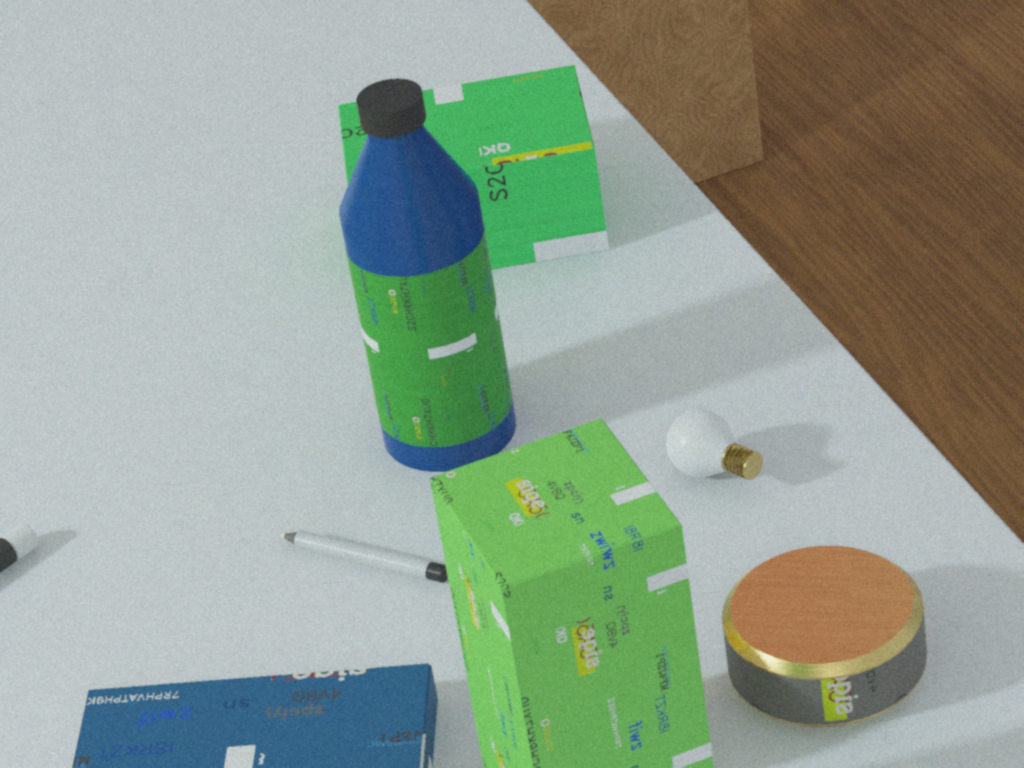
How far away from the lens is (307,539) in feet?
4.83

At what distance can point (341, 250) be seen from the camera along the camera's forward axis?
66.16 inches

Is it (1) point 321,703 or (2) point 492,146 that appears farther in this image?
(2) point 492,146

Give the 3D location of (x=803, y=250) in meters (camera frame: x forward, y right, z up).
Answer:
(2.730, 0.249, 0.114)

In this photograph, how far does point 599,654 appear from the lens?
1.15 meters

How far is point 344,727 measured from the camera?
1345mm

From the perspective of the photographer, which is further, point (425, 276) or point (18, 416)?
point (18, 416)

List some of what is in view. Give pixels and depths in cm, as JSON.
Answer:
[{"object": "bottle", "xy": [424, 290], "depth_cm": 145.2}, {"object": "bulb", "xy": [709, 447], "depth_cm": 146.2}]

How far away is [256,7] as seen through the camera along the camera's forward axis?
1908mm

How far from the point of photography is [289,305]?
164.5 centimetres

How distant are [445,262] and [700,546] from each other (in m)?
0.17

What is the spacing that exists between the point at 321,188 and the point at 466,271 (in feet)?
0.96

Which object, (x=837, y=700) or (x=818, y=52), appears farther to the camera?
(x=818, y=52)

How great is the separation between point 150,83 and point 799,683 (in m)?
0.69

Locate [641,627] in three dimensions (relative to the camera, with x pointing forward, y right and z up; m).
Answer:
(1.145, 0.046, -0.087)

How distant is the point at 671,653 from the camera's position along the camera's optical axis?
115.7 cm

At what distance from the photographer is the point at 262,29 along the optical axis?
1.89 meters

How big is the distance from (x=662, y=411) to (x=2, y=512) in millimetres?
320
